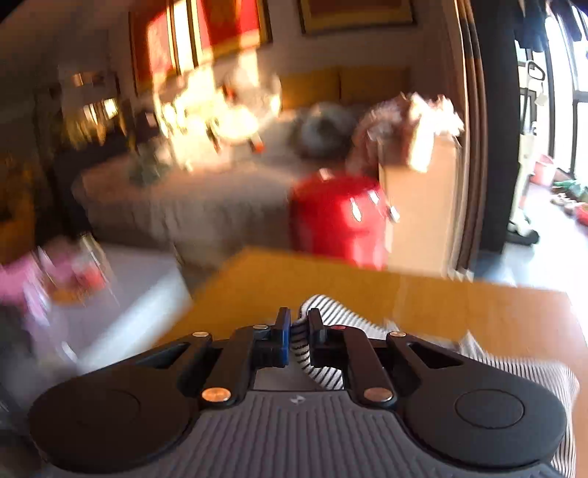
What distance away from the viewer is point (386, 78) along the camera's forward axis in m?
1.24

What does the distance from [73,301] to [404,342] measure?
848 mm

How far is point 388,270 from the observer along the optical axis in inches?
14.42

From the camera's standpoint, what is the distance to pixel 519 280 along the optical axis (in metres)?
1.01

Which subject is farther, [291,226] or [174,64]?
[174,64]

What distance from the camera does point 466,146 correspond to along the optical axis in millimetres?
743

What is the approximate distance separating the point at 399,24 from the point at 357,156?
1.02m

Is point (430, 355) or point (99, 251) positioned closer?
point (430, 355)

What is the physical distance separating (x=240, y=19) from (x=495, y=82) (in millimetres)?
1658

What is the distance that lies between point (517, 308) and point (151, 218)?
158.2 centimetres

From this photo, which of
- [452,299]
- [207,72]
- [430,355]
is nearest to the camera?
[430,355]

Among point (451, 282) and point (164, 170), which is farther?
point (164, 170)

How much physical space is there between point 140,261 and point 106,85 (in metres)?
2.79

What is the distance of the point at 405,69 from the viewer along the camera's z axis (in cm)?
118.1

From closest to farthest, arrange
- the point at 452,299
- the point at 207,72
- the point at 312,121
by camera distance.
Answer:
the point at 452,299
the point at 312,121
the point at 207,72

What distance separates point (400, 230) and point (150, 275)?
0.74 meters

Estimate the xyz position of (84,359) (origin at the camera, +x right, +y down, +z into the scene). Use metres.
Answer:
(-0.434, 0.224, 0.403)

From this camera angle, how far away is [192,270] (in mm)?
1385

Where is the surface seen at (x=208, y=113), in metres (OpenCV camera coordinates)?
(-0.648, -1.006, 1.771)

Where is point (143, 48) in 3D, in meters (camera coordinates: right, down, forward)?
(-1.482, -1.944, 1.797)

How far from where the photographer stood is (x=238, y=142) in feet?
5.33

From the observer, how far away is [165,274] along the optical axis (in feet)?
2.20

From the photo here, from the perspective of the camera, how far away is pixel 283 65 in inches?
57.62
